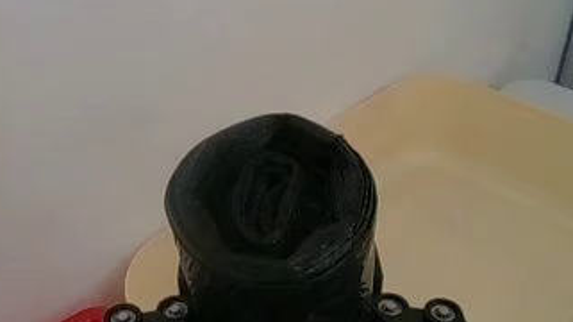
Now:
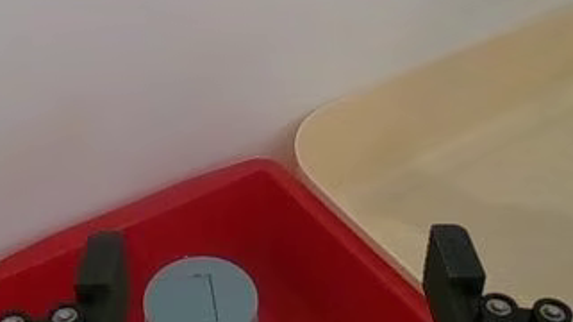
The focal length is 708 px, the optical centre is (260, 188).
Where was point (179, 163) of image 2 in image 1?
out of view
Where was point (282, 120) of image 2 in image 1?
[112, 262]
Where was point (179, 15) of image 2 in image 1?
out of view
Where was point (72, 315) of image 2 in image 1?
on the gripper
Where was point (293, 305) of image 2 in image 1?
out of view
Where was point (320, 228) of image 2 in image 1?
out of view
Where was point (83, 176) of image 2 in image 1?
out of view
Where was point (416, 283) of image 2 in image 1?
out of view
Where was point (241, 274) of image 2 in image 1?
out of view
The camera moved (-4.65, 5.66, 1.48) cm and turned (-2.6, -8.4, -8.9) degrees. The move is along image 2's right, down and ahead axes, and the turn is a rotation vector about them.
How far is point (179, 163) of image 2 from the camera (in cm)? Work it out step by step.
Match in image 1: out of view, so can't triangulate
Depth by eye: about 39.0 cm
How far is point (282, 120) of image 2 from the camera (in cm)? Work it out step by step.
Match in image 1: (112, 262)
Lens distortion: small
With the camera's turn undone = (112, 262) rotated by (2.6, 8.4, 8.9) degrees = (211, 213)
Shift in y = 213 - 120 = 93 px
Pixels from centre = 213 - 188 = 25 px
Depth = (focal length * move down - pixels from centre * move ahead) / shift = (708 * 5.66 - 25 * 1.48) / 93 = (4007.28 - 37) / 93 = 3970.28 / 93 = 42.7 cm
